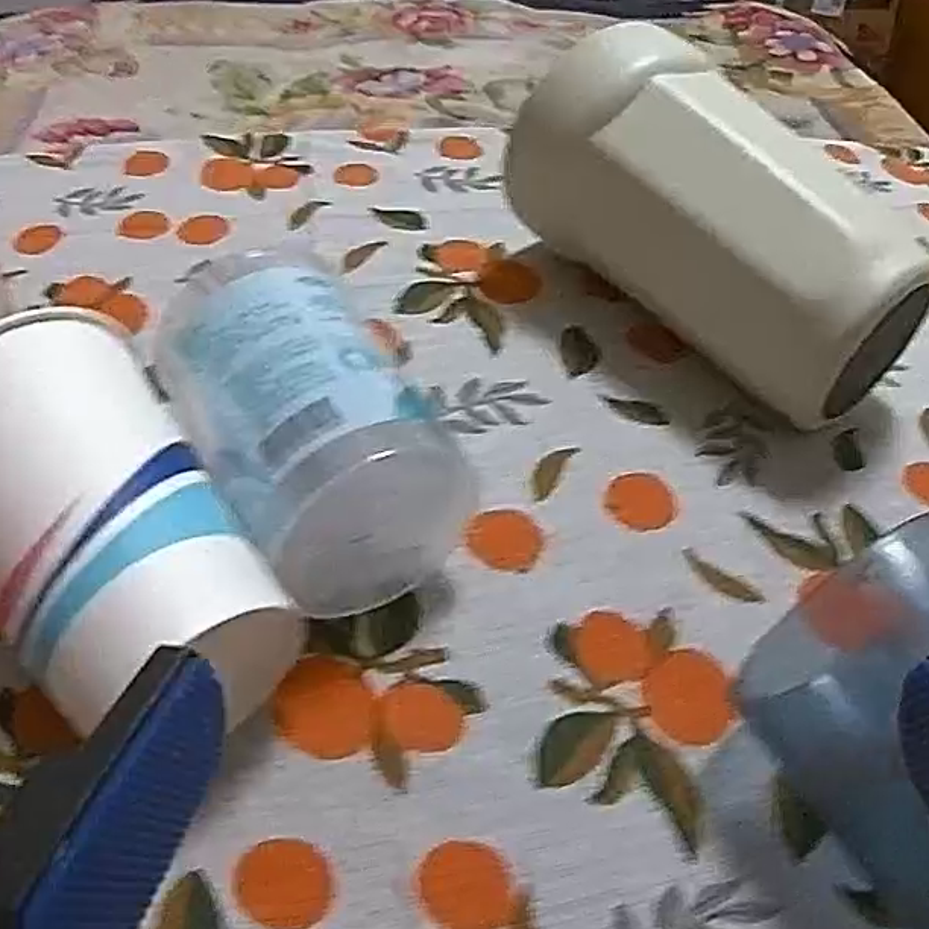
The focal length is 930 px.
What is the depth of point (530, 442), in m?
0.274
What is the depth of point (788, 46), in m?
1.348
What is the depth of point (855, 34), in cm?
186.5
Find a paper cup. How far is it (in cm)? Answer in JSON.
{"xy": [90, 513], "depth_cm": 15.9}
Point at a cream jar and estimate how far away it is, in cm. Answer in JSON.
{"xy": [720, 240], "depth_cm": 26.8}
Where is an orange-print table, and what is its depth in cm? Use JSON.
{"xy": [424, 900], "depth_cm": 16.8}
